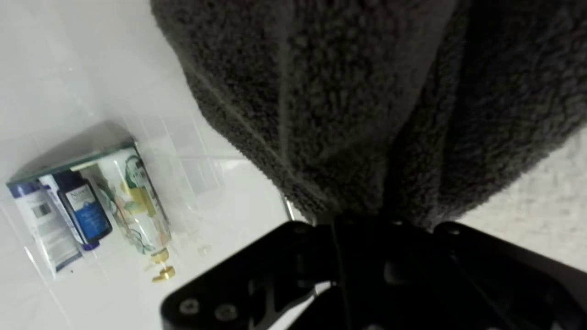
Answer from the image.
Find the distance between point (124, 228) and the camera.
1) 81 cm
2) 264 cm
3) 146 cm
1
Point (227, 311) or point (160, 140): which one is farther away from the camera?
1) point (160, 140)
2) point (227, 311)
1
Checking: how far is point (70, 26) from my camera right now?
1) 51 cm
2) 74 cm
2
